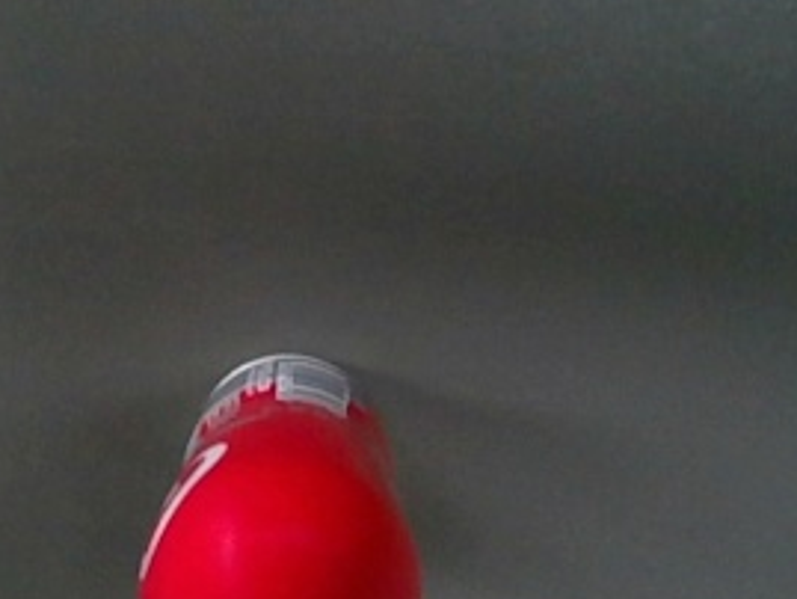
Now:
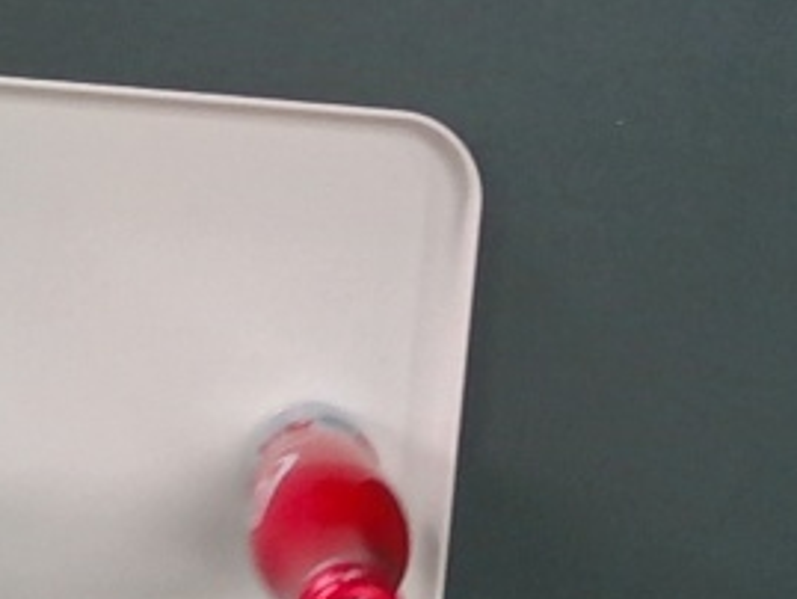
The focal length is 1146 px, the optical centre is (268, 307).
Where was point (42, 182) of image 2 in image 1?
out of view
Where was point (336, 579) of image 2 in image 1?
moved
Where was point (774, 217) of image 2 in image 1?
out of view
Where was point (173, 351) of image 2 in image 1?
out of view
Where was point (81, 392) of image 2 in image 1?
out of view
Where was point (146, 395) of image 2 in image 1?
out of view
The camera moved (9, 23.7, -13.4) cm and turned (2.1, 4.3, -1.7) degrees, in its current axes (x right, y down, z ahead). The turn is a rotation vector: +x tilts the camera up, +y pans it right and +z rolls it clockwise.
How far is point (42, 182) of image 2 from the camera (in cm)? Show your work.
In image 1: out of view, so can't triangulate
Depth by eye: about 45.0 cm
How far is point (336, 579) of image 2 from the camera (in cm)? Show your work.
In image 1: it moved, so can't triangulate
Depth by eye: about 28.9 cm
